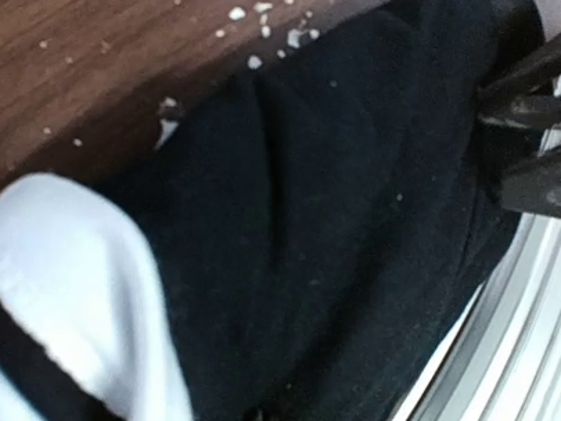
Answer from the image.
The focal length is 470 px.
> Give me the depth of the point at (434, 83). Measure in inches.
5.0 inches.
> Which lies at the greater depth: the point at (13, 411) or the point at (309, 151)?
The point at (309, 151).
> So how far is the point at (309, 151) from the point at (284, 21) (inches)?
1.6 inches.
